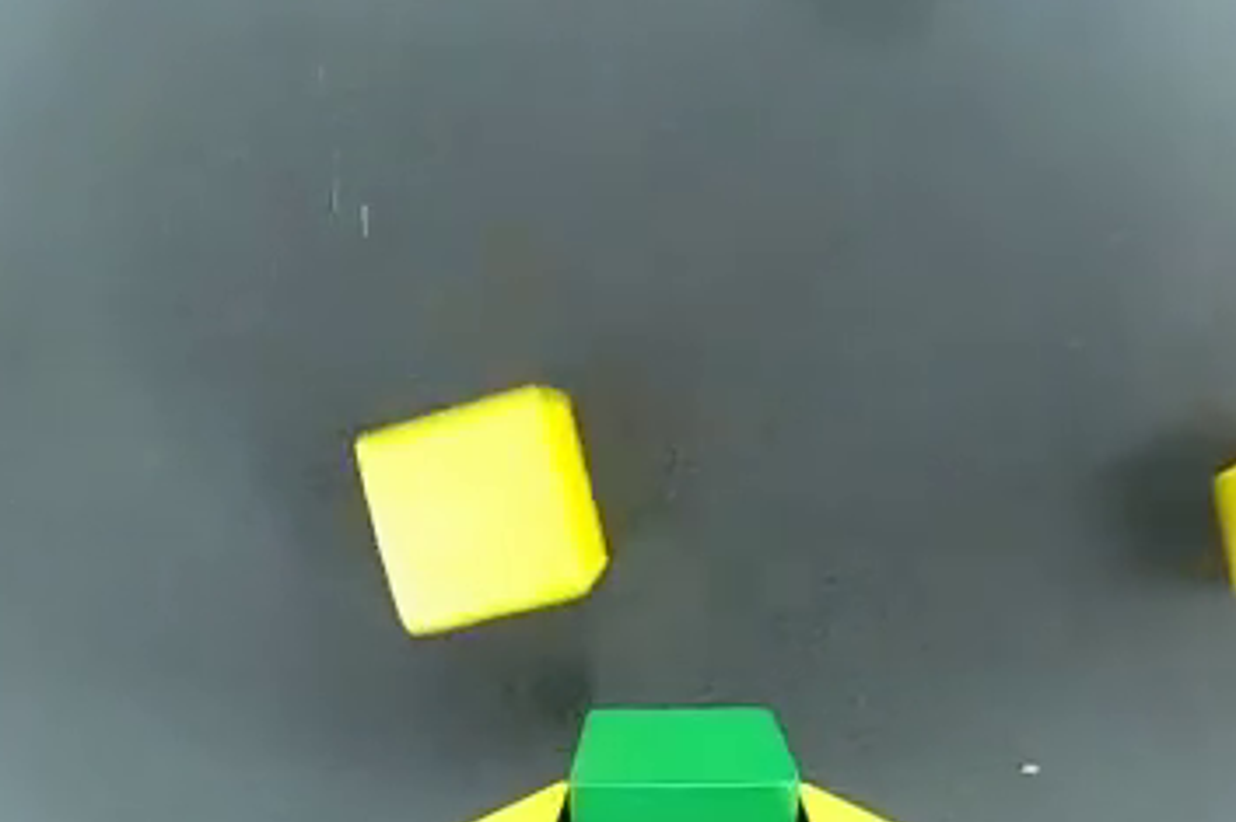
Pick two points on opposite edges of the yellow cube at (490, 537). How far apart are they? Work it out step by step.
Physical size ≈ 3.2 cm
Endpoints: (457, 407), (510, 617)
Size in the image = √((510 − 457)² + (617 − 407)²) = 217 px
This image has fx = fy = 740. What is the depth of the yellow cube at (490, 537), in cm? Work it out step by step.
Distance from the camera = focal length × physical size / size in the image = 740 × 3.2 / 217 = 10.9 cm
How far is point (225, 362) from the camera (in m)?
0.131
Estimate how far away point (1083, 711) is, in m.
0.139
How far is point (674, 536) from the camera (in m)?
0.135
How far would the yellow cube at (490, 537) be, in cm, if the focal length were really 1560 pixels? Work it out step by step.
Distance from the camera = focal length × physical size / size in the image = 1560 × 3.2 / 217 = 23.0 cm
